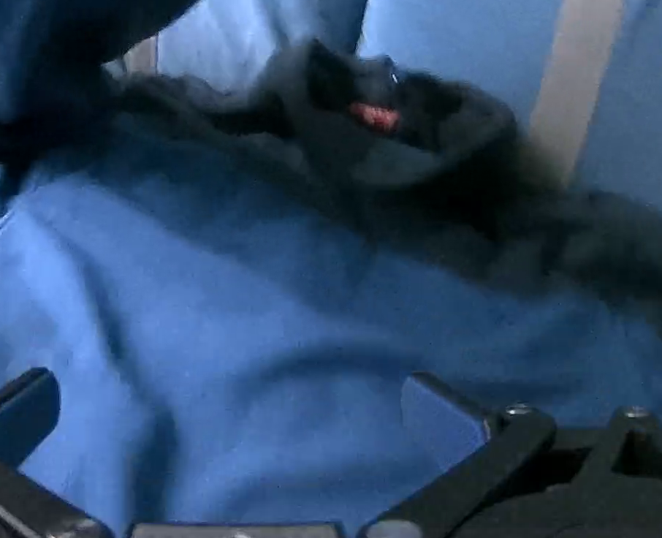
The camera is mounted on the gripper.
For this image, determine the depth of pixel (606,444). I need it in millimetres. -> 79 mm
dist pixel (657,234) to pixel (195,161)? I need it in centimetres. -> 32.2 cm
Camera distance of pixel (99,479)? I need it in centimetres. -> 19.5 cm
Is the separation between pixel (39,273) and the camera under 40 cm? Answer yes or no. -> Yes
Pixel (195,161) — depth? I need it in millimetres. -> 372 mm
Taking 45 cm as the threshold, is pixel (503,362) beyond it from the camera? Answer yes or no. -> No
